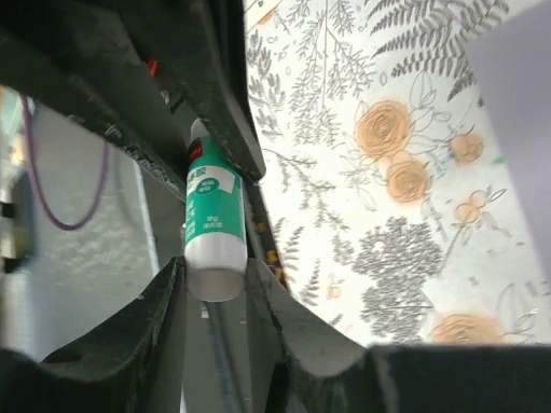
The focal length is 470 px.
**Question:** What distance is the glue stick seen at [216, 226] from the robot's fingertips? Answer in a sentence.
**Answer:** I'd put it at 15 millimetres.

